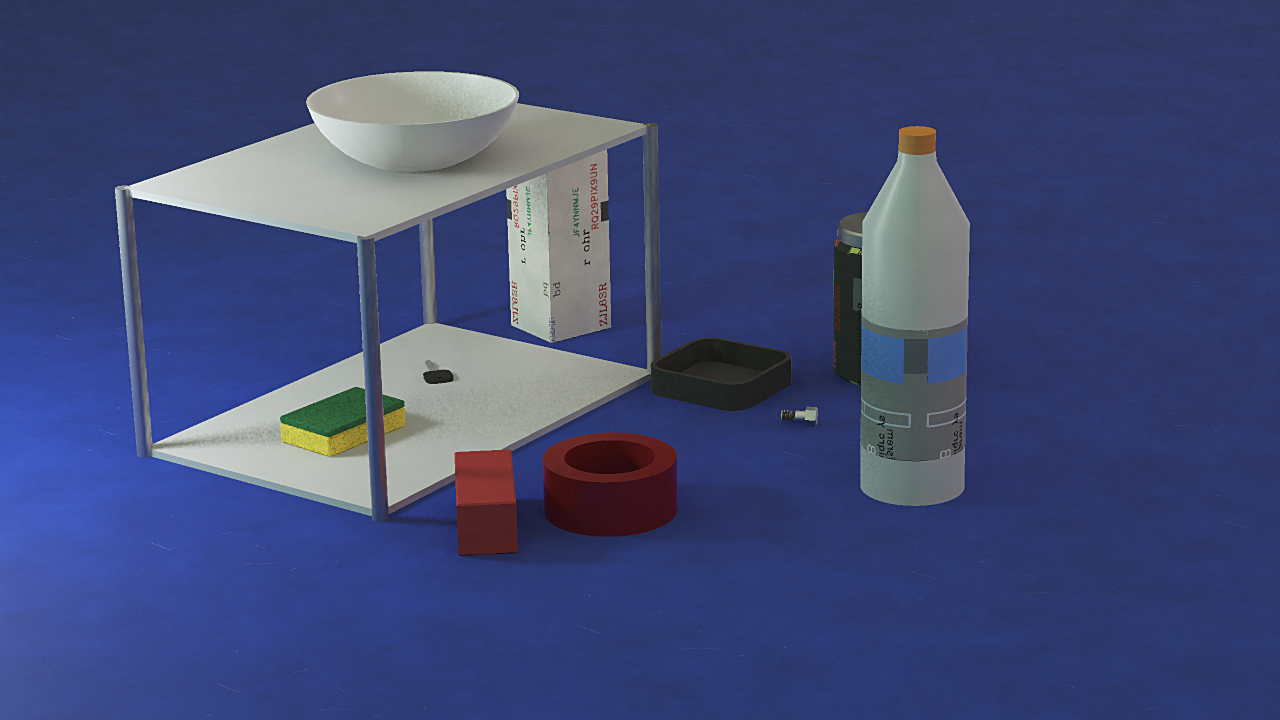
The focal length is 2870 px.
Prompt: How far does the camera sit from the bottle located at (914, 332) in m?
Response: 2.34

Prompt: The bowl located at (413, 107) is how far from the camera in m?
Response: 2.58

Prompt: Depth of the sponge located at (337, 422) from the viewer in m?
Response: 2.51

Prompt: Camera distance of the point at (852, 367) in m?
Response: 2.66

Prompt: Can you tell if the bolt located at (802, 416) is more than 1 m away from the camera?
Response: Yes.

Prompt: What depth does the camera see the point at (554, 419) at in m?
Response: 2.58

